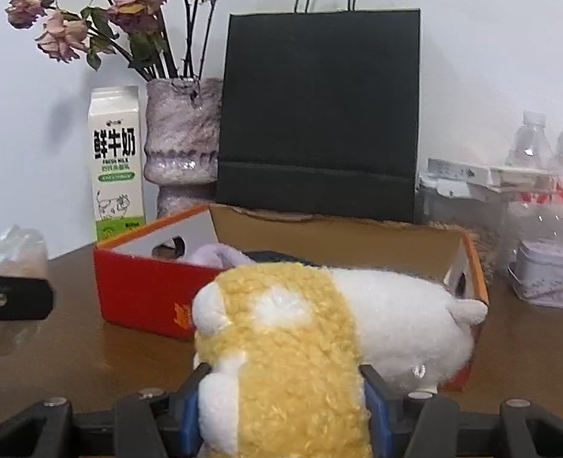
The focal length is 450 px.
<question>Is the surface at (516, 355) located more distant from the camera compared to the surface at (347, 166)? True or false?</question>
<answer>False.</answer>
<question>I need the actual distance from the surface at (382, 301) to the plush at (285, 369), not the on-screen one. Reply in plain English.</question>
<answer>My estimate is 54mm.</answer>
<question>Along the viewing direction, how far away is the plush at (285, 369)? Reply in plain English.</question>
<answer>Around 114mm.</answer>
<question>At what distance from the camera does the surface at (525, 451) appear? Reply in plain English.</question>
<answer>It's roughly 63mm from the lens.</answer>
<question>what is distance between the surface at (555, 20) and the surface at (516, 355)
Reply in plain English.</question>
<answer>Estimated: 471mm.</answer>
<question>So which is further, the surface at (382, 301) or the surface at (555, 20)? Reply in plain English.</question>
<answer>The surface at (555, 20) is farther.</answer>
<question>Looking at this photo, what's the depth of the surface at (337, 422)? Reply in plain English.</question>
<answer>The depth is 105mm.</answer>
